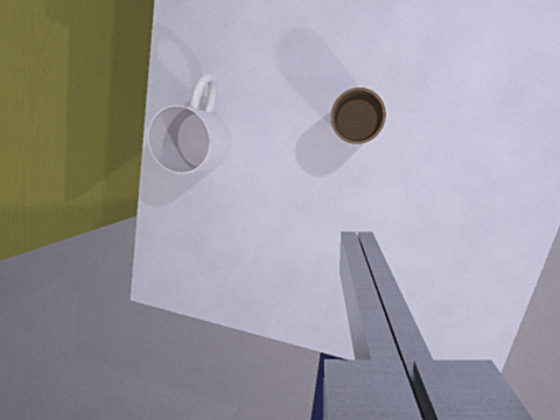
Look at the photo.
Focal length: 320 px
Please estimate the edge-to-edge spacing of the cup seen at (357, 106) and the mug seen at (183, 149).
12 centimeters

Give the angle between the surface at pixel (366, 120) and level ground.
0 degrees

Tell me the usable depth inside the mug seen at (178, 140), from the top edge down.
6 centimeters

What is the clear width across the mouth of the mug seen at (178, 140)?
7 centimeters

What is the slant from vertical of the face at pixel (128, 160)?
0 degrees

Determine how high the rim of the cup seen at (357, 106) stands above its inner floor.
5 centimeters

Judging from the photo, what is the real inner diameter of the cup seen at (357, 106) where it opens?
5 centimeters

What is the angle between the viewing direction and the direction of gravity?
17 degrees

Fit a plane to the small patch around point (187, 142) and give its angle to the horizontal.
0 degrees

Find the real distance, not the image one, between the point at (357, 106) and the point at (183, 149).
22 centimeters

